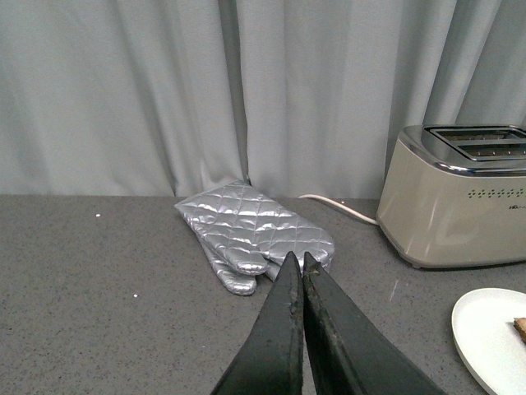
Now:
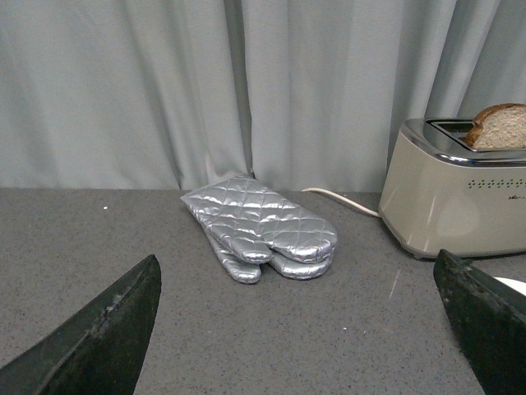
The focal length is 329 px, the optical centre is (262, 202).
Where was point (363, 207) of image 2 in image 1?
[361, 215]
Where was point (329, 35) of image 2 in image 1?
[326, 40]
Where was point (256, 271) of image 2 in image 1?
[252, 283]
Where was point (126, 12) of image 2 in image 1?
[118, 16]
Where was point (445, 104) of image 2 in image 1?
[443, 110]
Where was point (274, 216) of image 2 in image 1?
[270, 224]
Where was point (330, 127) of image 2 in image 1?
[327, 133]
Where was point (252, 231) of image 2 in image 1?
[248, 240]
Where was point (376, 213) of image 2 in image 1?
[374, 221]
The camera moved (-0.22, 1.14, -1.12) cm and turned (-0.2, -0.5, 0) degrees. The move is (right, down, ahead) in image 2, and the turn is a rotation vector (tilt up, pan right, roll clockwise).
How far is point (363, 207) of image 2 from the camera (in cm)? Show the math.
Match in image 1: (361, 215)
Lens distortion: small
Corrected for the turn = (361, 215) rotated by (0.2, 0.5, 0) degrees = (364, 214)
Shift in y = 214 - 207 = 7 px, too small to triangulate
Depth ≈ 61.9 cm
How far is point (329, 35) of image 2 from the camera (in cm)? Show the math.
Match in image 1: (326, 40)
Lens distortion: small
Corrected for the turn = (326, 40) rotated by (0.2, 0.5, 0) degrees = (329, 38)
Shift in y = 38 - 35 = 3 px, too small to triangulate
Depth ≈ 52.3 cm
